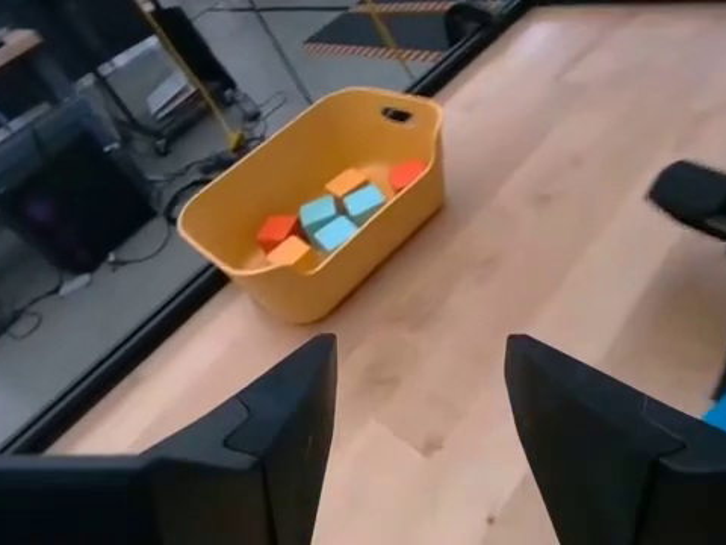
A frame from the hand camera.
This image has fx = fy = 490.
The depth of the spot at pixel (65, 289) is 230cm.
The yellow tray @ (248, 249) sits 44cm from the camera.
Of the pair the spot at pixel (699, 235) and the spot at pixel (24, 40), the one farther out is the spot at pixel (24, 40).
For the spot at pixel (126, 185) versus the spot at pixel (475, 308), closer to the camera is the spot at pixel (475, 308).
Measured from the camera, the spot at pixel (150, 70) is 356cm away.
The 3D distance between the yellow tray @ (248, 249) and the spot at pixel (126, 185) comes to 231cm.
